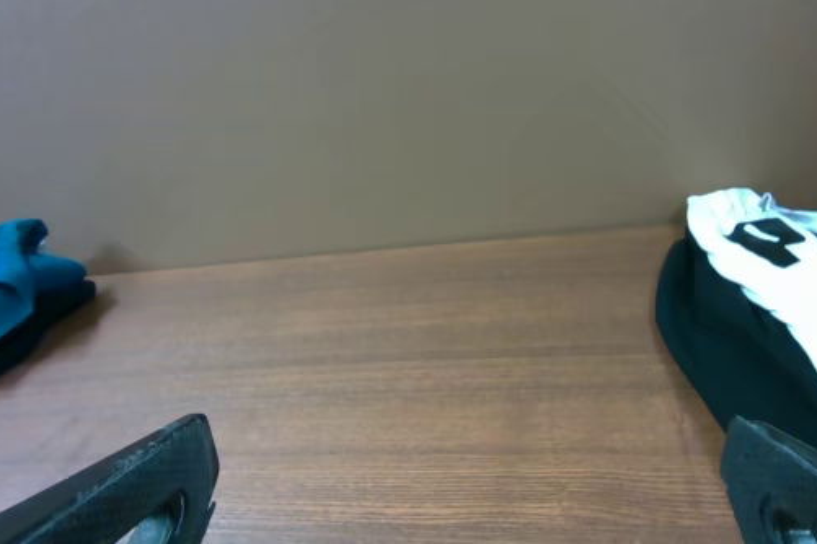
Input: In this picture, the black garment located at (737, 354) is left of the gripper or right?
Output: That's right.
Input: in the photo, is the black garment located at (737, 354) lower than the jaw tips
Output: No.
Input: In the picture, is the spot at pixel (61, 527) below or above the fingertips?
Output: The spot at pixel (61, 527) appears below the fingertips in the picture.
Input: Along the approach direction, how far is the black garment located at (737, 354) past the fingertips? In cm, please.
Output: Roughly 23.7 cm ahead of the tips.
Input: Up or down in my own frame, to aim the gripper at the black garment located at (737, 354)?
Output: It's down.
